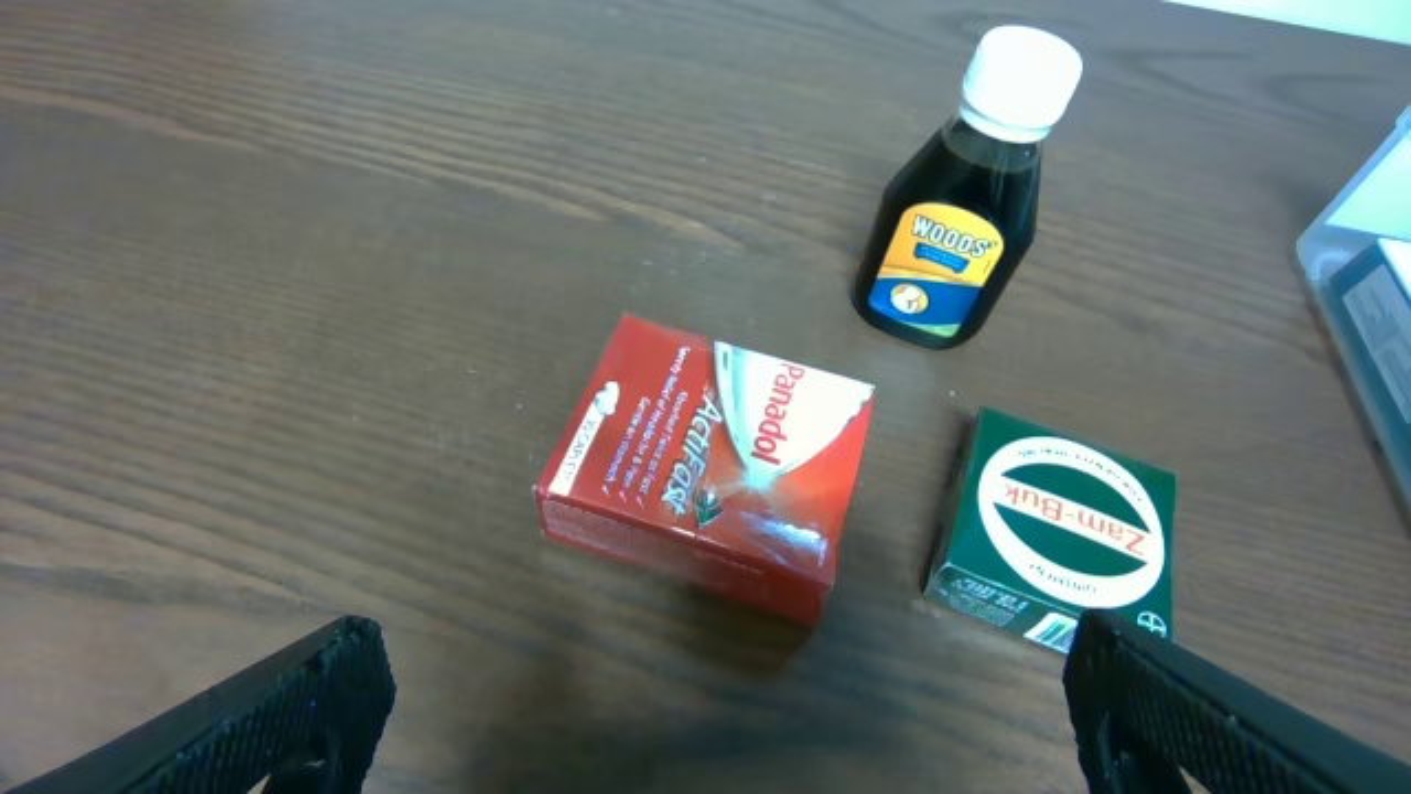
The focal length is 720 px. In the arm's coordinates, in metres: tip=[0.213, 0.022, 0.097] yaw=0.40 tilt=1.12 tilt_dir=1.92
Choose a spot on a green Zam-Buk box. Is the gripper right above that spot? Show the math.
Green Zam-Buk box: pixel (1054, 548)
Where the gripper would land: (659, 792)
Error right in the image ≈ 0.111 m
Error up in the image ≈ 0.060 m
Image right, in the arm's axes = (cos(yaw), sin(yaw)) = (cos(0.40), sin(0.40)) = (0.921, 0.389)
Image up, in the arm's axes = (-sin(yaw), cos(yaw)) = (-0.389, 0.921)
Move = error right × image right + error up × image up = 0.111 × (0.921, 0.389) + 0.060 × (-0.389, 0.921) = (0.079, 0.098) m
New position = tip + move = (0.213, 0.022) + (0.079, 0.098) = (0.292, 0.120) m
Distance to move = √(0.079² + 0.098²) = 0.126 m
Lined up (within 0.02 m)? 0.126 ≥ 0.02, so no
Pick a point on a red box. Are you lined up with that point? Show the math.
Red box: pixel (697, 477)
Where the gripper would land: (659, 792)
Error right in the image ≈ 0.006 m
Error up in the image ≈ 0.076 m
Image right, in the arm's axes = (cos(yaw), sin(yaw)) = (cos(0.40), sin(0.40)) = (0.921, 0.389)
Image up, in the arm's axes = (-sin(yaw), cos(yaw)) = (-0.389, 0.921)
Move = error right × image right + error up × image up = 0.006 × (0.921, 0.389) + 0.076 × (-0.389, 0.921) = (-0.024, 0.072) m
New position = tip + move = (0.213, 0.022) + (-0.024, 0.072) = (0.189, 0.094) m
Distance to move = √((-0.024)² + 0.072²) = 0.076 m
Lined up (within 0.02 m)? 0.076 ≥ 0.02, so no
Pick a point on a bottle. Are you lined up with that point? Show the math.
Bottle: pixel (953, 230)
Where the gripper would land: (659, 792)
Error right in the image ≈ 0.088 m
Error up in the image ≈ 0.158 m
Image right, in the arm's axes = (cos(yaw), sin(yaw)) = (cos(0.40), sin(0.40)) = (0.921, 0.389)
Image up, in the arm's axes = (-sin(yaw), cos(yaw)) = (-0.389, 0.921)
Move = error right × image right + error up × image up = 0.088 × (0.921, 0.389) + 0.158 × (-0.389, 0.921) = (0.020, 0.180) m
New position = tip + move = (0.213, 0.022) + (0.020, 0.180) = (0.233, 0.202) m
Distance to move = √(0.020² + 0.180²) = 0.181 m
Lined up (within 0.02 m)? 0.181 ≥ 0.02, so no
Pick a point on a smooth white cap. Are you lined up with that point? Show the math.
Smooth white cap: pixel (1026, 65)
Where the gripper would land: (659, 792)
Error right in the image ≈ 0.091 m
Error up in the image ≈ 0.168 m
Image right, in the arm's axes = (cos(yaw), sin(yaw)) = (cos(0.40), sin(0.40)) = (0.921, 0.389)
Image up, in the arm's axes = (-sin(yaw), cos(yaw)) = (-0.389, 0.921)
Move = error right × image right + error up × image up = 0.091 × (0.921, 0.389) + 0.168 × (-0.389, 0.921) = (0.018, 0.190) m
New position = tip + move = (0.213, 0.022) + (0.018, 0.190) = (0.231, 0.212) m
Distance to move = √(0.018² + 0.190²) = 0.191 m
Lined up (within 0.02 m)? 0.191 ≥ 0.02, so no
